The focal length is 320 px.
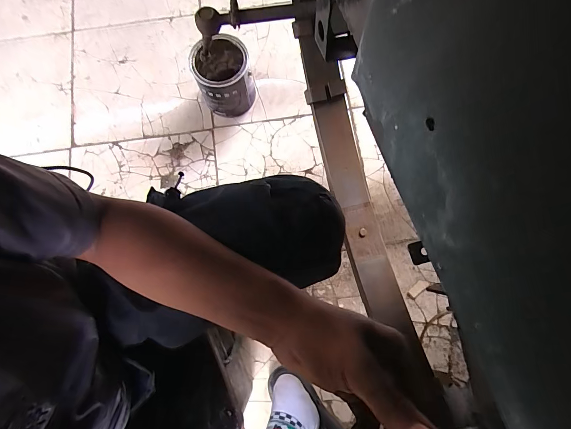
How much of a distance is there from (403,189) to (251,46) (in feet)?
3.27

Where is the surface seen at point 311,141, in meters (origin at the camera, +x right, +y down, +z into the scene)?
(0.074, -0.206, 0.895)

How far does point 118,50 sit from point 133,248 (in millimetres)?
837

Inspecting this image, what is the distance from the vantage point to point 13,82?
89.7 cm

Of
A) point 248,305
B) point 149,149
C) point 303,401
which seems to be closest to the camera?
point 248,305

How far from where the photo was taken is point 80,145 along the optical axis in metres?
0.86

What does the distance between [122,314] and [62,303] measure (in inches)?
3.01

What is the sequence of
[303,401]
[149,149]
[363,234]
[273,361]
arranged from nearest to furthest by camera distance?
[363,234] < [303,401] < [273,361] < [149,149]

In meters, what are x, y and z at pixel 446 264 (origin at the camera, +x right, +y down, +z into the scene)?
(0.078, 0.024, 0.154)

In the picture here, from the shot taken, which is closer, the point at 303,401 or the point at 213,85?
the point at 303,401

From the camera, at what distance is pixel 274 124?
0.91 metres

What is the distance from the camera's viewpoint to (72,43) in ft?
3.00

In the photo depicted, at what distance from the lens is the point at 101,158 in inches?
33.94

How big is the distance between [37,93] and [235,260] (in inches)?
38.34

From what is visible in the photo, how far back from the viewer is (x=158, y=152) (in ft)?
2.86

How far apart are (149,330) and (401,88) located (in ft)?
1.29

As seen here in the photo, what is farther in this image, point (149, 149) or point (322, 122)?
point (149, 149)

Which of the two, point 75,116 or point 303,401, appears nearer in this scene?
point 303,401

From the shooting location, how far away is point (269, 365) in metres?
0.76

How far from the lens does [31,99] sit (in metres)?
0.89

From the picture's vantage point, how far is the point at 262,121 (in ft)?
2.97

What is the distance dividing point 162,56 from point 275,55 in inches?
13.06

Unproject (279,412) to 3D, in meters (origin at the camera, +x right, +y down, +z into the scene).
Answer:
(-0.012, 0.391, 0.626)
